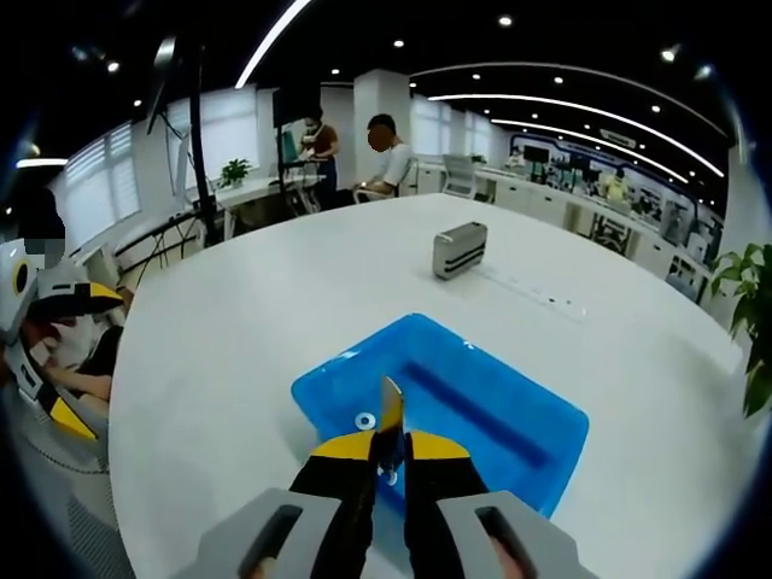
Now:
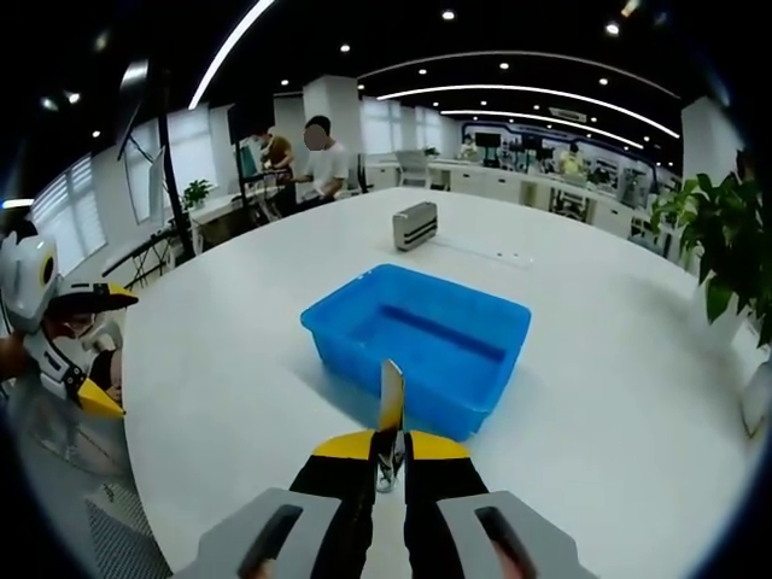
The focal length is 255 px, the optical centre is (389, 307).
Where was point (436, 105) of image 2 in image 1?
[486, 112]
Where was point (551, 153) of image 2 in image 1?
[597, 176]
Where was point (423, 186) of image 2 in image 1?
[468, 194]
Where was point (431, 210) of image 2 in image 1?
[479, 234]
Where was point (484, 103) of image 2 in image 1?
[535, 116]
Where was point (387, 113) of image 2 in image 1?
[437, 115]
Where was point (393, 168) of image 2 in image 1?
[439, 171]
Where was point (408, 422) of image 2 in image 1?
hidden
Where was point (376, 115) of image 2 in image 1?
[426, 115]
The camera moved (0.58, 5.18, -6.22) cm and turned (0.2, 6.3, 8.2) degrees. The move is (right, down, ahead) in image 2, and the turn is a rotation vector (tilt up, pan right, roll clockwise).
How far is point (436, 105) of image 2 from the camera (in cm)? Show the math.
Same point in image 1: (486, 112)
Lens distortion: too large to triangulate
Depth ≈ 481.1 cm
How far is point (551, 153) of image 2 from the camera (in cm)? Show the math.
Same point in image 1: (597, 176)
Lens distortion: too large to triangulate
Depth ≈ 360.5 cm
